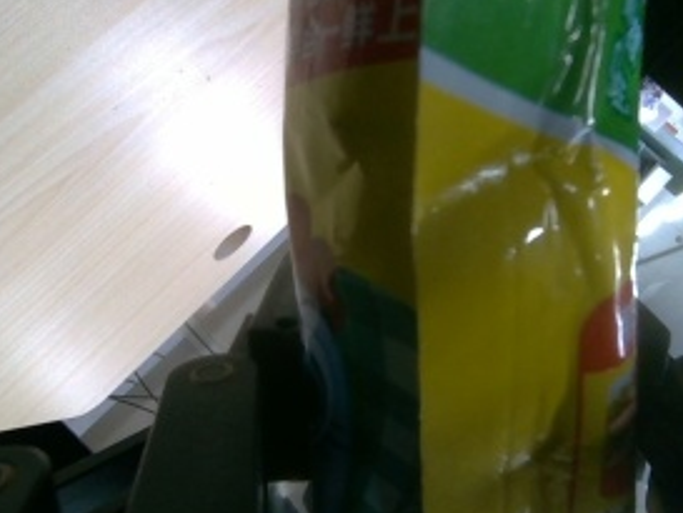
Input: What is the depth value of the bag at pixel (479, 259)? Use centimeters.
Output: It's 6.2 cm away.
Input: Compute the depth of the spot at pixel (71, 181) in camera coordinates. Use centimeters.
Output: About 34.9 cm from the camera.
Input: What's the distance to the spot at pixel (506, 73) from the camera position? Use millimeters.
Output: About 60 mm from the camera.
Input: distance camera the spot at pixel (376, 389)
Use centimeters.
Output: Roughly 6.8 cm from the viewpoint.
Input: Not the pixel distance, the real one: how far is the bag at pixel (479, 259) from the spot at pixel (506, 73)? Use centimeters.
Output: Roughly 2.1 cm.
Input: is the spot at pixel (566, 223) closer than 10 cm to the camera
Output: yes
